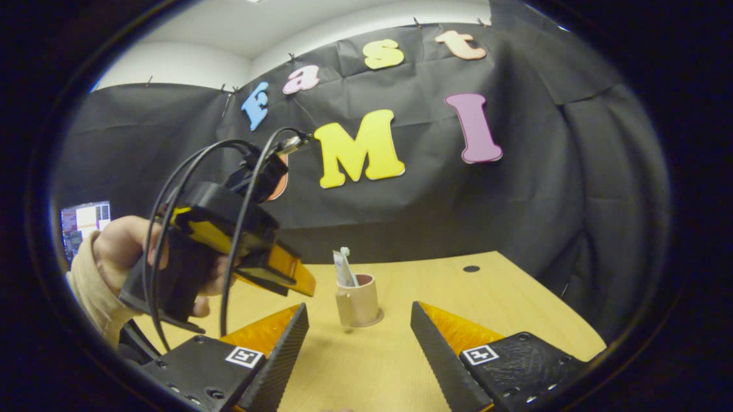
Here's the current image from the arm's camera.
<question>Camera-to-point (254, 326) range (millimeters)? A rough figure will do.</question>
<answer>Roughly 92 millimeters.</answer>
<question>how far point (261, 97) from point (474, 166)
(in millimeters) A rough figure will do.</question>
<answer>Roughly 1190 millimeters.</answer>
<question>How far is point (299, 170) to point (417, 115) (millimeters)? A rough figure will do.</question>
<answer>Roughly 538 millimeters.</answer>
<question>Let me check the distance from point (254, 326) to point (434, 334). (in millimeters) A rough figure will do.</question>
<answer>Roughly 109 millimeters.</answer>
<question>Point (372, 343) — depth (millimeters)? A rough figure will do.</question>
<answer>Roughly 284 millimeters.</answer>
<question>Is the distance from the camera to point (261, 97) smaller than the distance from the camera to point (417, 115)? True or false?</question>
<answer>False.</answer>
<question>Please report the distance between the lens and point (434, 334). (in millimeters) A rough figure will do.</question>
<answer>Roughly 93 millimeters.</answer>
